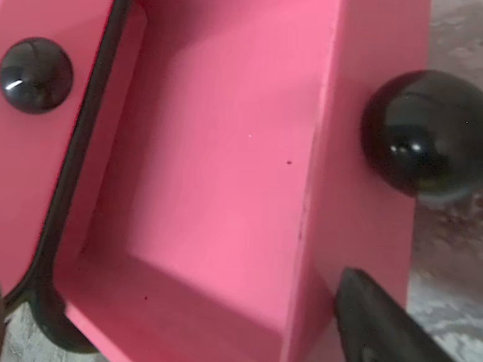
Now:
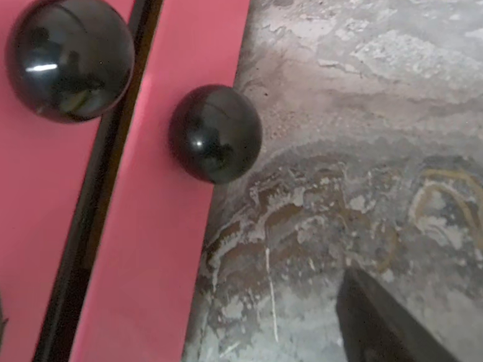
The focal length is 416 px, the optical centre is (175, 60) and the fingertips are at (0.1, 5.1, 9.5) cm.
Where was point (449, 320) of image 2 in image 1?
[435, 260]
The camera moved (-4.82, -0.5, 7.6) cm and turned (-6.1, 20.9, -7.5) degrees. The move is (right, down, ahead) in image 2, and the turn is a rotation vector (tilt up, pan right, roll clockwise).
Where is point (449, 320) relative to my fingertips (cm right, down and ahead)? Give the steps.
Same point in image 1: (435, 260)
Lens distortion: small
Corrected for the turn = (435, 260) rotated by (6.1, -20.9, 7.5) degrees = (231, 204)
Parallax in x = 231 − 449 = -218 px
Pixels from centre = 231 − 175 = 56 px
Depth = (focal length × move right − pixels from centre × move ahead) ÷ parallax = (416 × (-4.82) − 56 × 7.6) ÷ (-218) = (-2005.12 − 425.6) ÷ (-218) = -2430.72 ÷ (-218) = 11.2 cm
Right of the camera ≈ 7.4 cm
Down from the camera ≈ 6.6 cm
From the fingertips = (right, down, depth) − fingertips = (7.4, 6.6, 11.2) − (0.1, 5.1, 9.5) = (7.3, 1.5, 1.7) cm
If I closed now, would that point be between the fingertips? no
